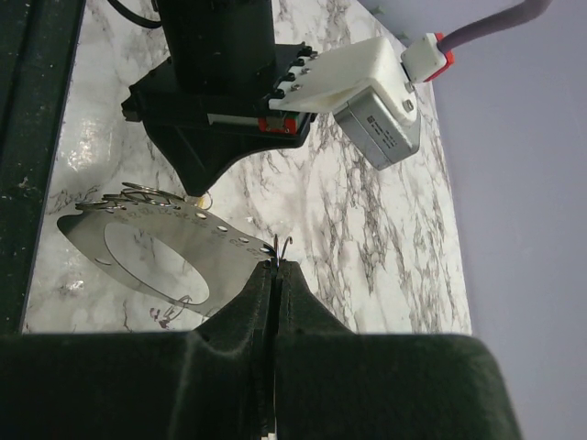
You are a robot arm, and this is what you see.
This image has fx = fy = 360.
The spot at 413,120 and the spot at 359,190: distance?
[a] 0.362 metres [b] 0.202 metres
a
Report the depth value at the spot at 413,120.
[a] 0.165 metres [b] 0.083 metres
a
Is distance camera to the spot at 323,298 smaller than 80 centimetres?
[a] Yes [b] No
a
